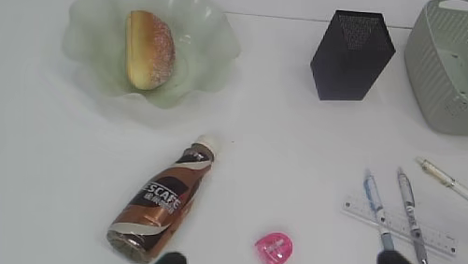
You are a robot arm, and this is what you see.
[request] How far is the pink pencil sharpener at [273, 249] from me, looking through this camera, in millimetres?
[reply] Somewhere near 530 millimetres.
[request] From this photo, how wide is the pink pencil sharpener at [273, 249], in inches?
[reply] I'd say 1.7 inches.
